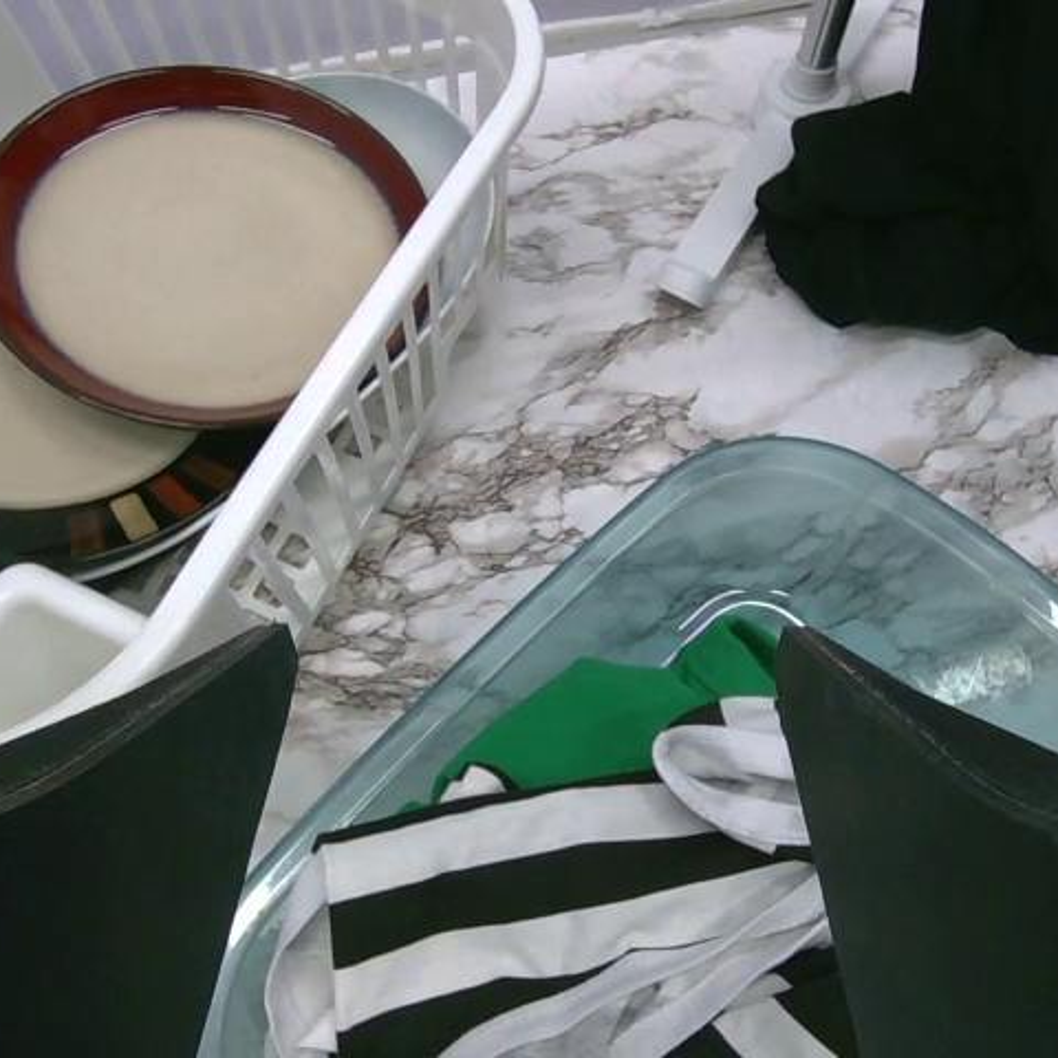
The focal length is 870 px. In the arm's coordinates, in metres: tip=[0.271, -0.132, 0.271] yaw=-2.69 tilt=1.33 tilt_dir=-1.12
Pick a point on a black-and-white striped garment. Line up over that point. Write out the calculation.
Black-and-white striped garment: at (521, 882)
Spot straight below the gripper: (544, 804)
Gap right in the picture ≈ -0.007 m
Gap up in the picture ≈ -0.024 m
Picture right, in the arm's axes = (cos(yaw), sin(yaw)) = (cos(-2.69), sin(-2.69)) = (-0.900, -0.436)
Picture up, in the arm's axes = (-sin(yaw), cos(yaw)) = (0.436, -0.900)
Move = gap right × picture right + gap up × picture up = -0.007 × (-0.900, -0.436) + (-0.024) × (0.436, -0.900) = (-0.004, 0.025) m
New position = tip + move = (0.271, -0.132) + (-0.004, 0.025) = (0.267, -0.107) m
Distance to move = √((-0.004)² + 0.025²) = 0.025 m
Lined up before moving (within 0.02 m)? 0.025 ≥ 0.02, so no
